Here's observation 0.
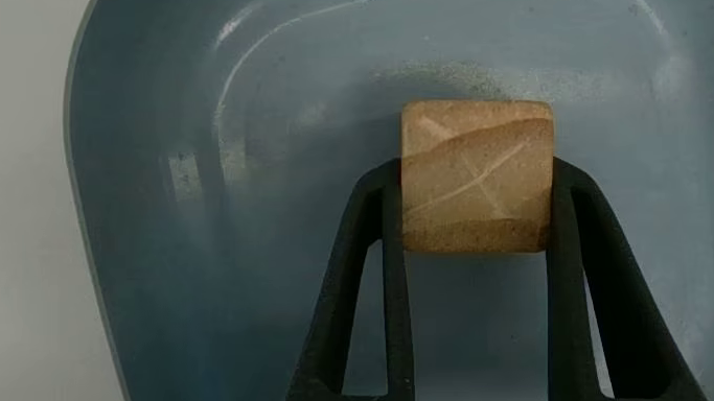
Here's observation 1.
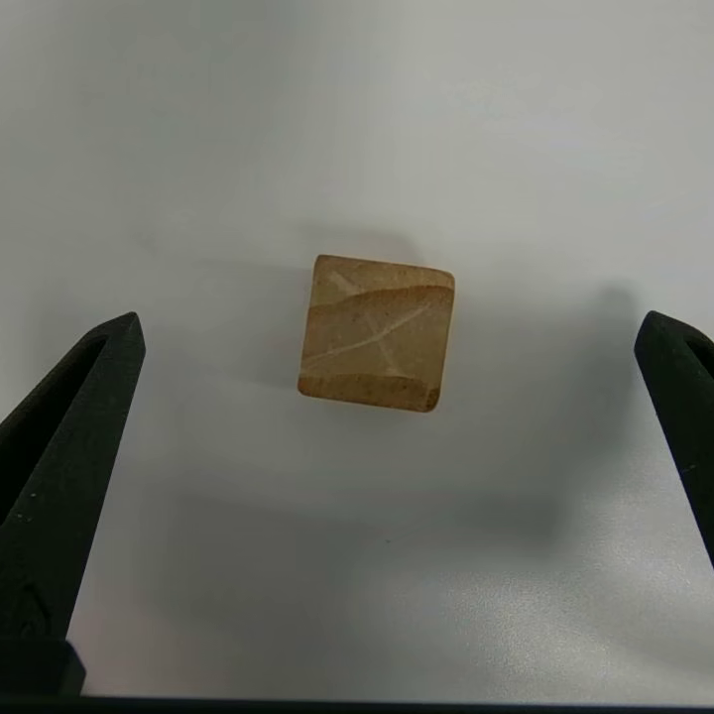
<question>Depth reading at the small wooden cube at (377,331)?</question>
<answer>around 11.0 cm</answer>
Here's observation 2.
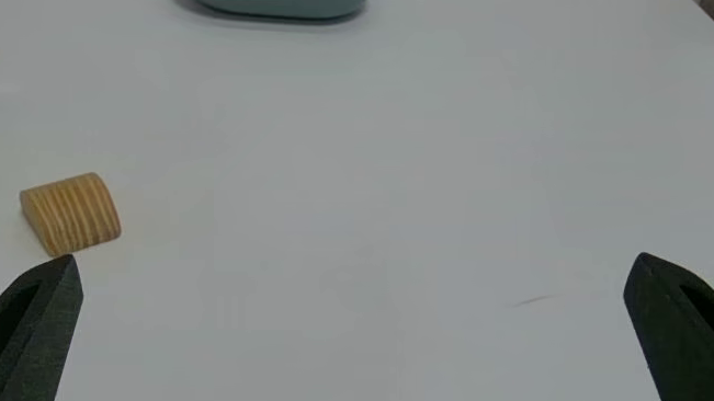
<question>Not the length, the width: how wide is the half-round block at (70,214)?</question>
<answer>around 3.3 cm</answer>
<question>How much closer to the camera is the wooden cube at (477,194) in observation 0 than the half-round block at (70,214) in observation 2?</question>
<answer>16.9 cm</answer>
